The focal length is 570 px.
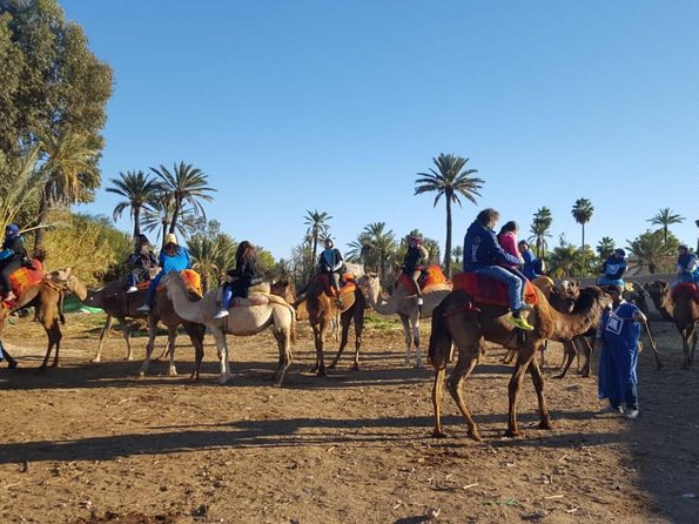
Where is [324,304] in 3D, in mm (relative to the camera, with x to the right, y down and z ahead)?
(-500, 875, 11570)

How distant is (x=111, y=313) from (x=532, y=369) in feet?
32.9

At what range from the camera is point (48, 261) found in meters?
31.1

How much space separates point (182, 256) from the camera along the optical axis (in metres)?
11.8

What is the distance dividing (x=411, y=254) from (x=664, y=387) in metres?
5.71

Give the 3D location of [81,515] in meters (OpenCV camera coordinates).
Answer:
(-2.24, 2.12, 4.77)

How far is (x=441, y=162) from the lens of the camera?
169 ft

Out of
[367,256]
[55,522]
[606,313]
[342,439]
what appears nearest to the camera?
[55,522]

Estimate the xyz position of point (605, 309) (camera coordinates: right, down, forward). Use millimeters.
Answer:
(3830, 712, 8429)

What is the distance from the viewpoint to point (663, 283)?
1419 cm

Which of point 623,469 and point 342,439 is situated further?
point 342,439

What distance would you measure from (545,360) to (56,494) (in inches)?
439

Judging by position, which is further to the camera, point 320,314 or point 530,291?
point 320,314

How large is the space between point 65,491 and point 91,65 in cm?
3317

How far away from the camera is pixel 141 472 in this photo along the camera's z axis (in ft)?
19.0

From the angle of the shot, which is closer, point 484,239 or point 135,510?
point 135,510

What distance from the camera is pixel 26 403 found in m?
8.84

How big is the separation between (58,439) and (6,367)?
658 centimetres

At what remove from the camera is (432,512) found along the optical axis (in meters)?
4.70

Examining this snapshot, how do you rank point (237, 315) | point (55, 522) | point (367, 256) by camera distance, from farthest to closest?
1. point (367, 256)
2. point (237, 315)
3. point (55, 522)

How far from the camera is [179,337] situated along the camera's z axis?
19215 mm

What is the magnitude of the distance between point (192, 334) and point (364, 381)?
11.5ft

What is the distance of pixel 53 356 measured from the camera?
45.9 feet
